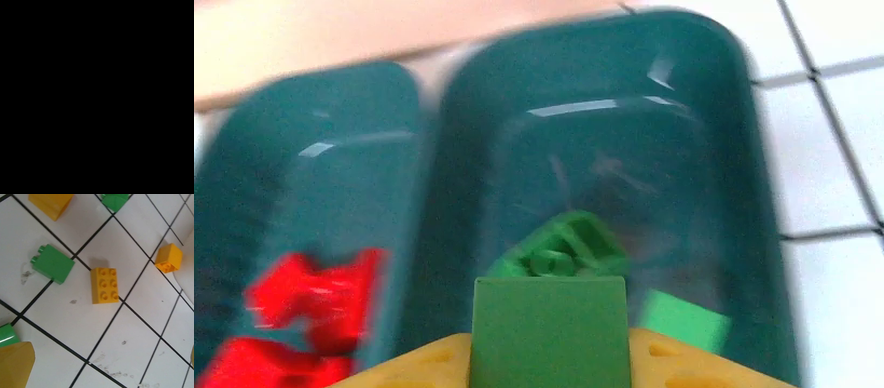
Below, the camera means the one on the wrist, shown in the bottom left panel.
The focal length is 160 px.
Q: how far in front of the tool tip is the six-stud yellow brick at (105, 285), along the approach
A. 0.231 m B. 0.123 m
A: B
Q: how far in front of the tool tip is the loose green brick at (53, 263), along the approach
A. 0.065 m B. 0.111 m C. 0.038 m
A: B
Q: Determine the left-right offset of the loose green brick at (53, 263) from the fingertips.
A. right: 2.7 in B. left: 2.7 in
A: B
